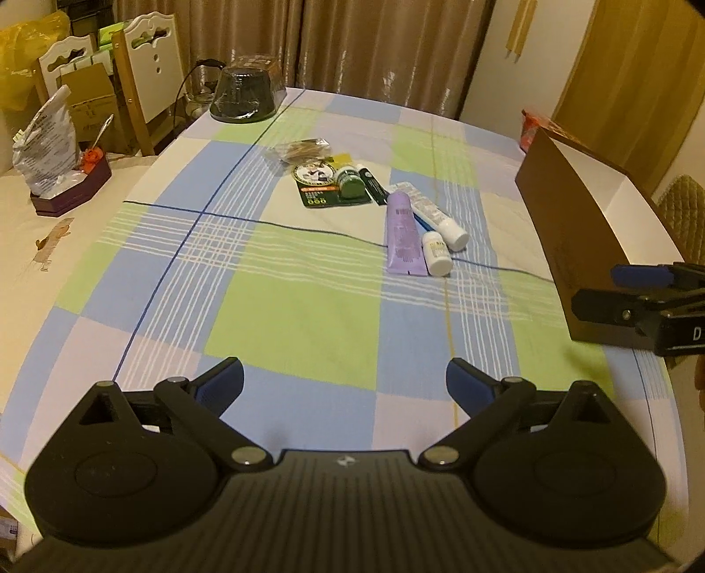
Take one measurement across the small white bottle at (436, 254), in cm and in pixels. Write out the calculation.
Actual size ≈ 5.1 cm
Edge pixels: (430, 231), (443, 276)
Apparent size = √((443 - 430)² + (276 - 231)²) = 47 px
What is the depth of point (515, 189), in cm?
49.3
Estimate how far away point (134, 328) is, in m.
0.25
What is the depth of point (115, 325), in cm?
24.4
